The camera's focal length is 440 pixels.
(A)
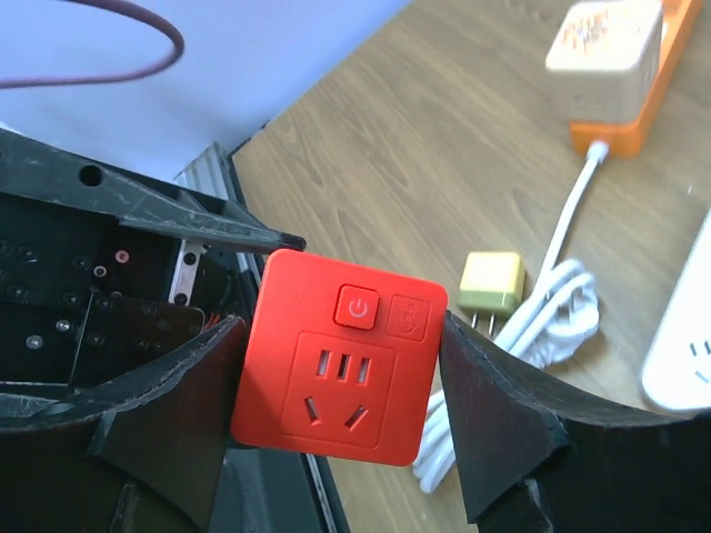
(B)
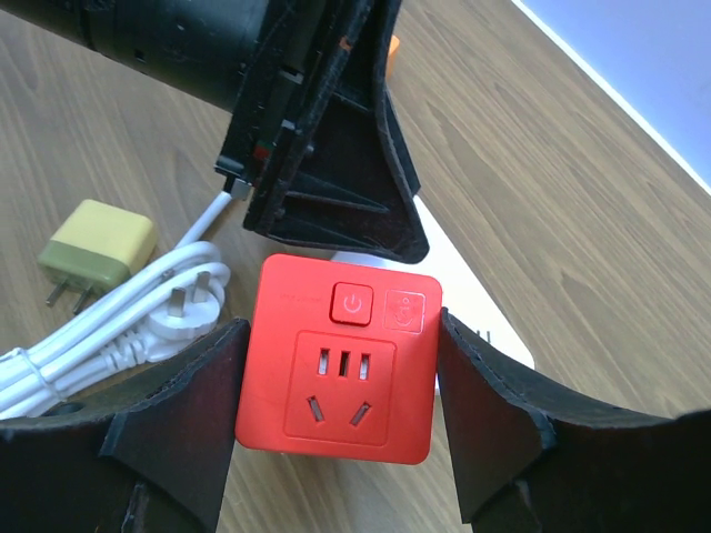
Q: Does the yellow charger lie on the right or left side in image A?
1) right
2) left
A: 1
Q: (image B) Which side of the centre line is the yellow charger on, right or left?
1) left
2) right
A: 1
